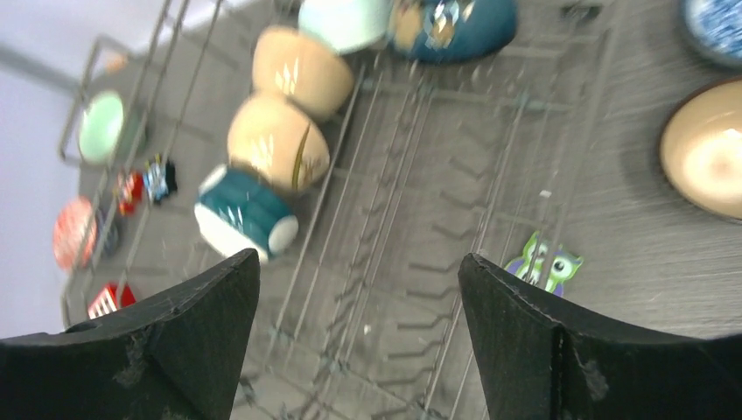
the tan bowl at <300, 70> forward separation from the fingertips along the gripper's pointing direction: 11 inches
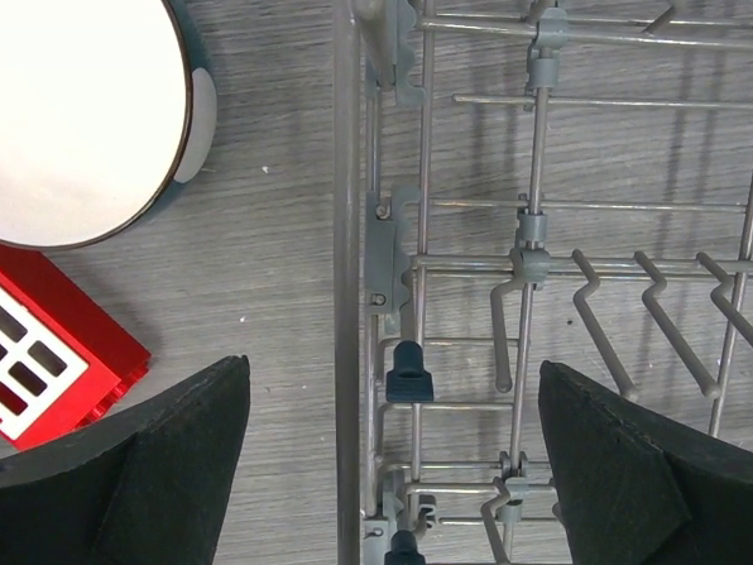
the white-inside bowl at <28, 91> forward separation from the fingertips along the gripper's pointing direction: 4 inches
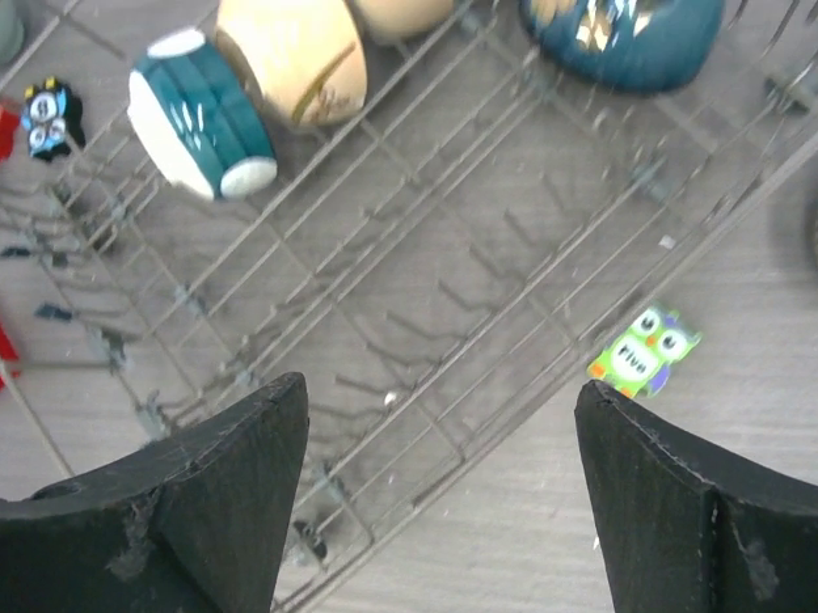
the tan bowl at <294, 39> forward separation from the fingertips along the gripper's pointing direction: 11 inches
